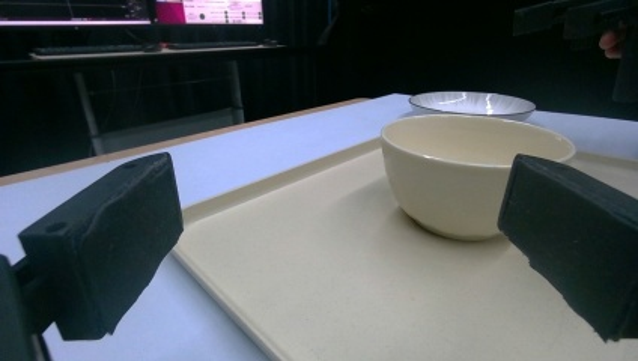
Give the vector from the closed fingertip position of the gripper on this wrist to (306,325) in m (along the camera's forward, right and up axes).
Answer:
(0.054, -0.011, -0.077)

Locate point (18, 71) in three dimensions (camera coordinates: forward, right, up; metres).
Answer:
(0.813, -0.752, 0.274)

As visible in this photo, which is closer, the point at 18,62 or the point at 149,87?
the point at 18,62

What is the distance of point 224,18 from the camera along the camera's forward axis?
162.1cm

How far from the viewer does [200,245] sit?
222 millimetres

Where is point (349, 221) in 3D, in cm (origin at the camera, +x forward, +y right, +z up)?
(25.0, 2.3, -3.1)

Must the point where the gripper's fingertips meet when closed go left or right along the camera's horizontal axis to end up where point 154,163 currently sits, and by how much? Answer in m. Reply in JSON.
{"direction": "left", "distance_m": 0.044}

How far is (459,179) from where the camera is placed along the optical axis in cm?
18.5

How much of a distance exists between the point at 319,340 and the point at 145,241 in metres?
0.110

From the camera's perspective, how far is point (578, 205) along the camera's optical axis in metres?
0.062

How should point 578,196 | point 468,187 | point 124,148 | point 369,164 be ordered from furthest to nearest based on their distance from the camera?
point 124,148 > point 369,164 > point 468,187 > point 578,196

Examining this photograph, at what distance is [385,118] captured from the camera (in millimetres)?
557

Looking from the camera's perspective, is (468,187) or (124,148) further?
(124,148)

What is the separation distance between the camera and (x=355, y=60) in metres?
1.179

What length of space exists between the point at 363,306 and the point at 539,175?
0.410 feet

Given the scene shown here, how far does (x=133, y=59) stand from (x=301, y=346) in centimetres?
112.6

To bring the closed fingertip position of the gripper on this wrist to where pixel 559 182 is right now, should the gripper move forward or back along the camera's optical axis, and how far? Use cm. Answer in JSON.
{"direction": "back", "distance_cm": 4.2}

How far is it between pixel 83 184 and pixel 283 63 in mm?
1732

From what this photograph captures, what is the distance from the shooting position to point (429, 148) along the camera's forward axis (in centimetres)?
28.4

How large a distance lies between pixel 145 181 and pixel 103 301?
25 mm

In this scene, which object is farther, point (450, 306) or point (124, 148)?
point (124, 148)

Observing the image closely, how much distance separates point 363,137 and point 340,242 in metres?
0.258

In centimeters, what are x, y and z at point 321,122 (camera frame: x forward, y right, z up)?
(53.2, 0.3, 9.5)

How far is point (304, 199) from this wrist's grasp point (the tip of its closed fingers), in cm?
17.7

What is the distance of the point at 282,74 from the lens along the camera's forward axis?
1.930m

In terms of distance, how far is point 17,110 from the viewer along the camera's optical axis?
132.6cm

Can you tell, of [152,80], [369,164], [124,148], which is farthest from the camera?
[152,80]
